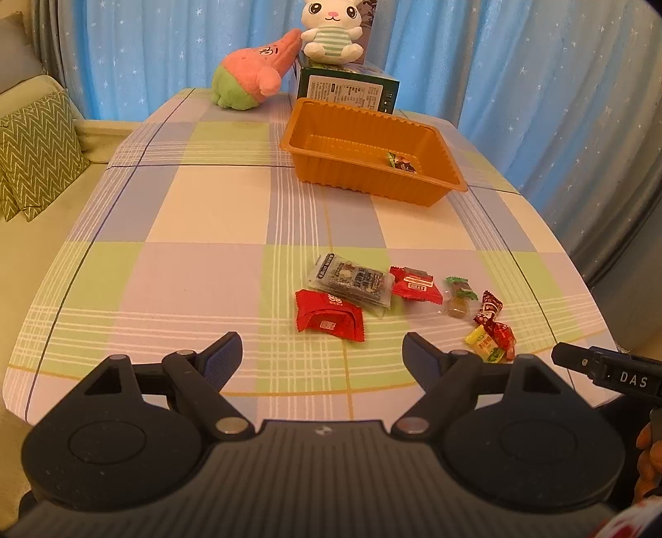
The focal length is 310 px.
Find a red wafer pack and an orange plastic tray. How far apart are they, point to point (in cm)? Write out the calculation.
Red wafer pack: at (325, 313), depth ≈ 26.9 cm
Orange plastic tray: at (336, 144), depth ≈ 53.9 cm
Gap in the image plane ≈ 26.0 cm
Depth gap = 53.9 − 26.9 = 27.0 cm
Straight-line distance = √(gap in the image plane² + depth gap²) = √(26.0² + 27.0²) = 37.5 cm
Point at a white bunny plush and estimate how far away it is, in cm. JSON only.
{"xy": [332, 23], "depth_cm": 47.6}
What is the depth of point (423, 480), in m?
0.04
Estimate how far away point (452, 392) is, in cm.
7.2
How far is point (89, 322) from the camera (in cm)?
23.7
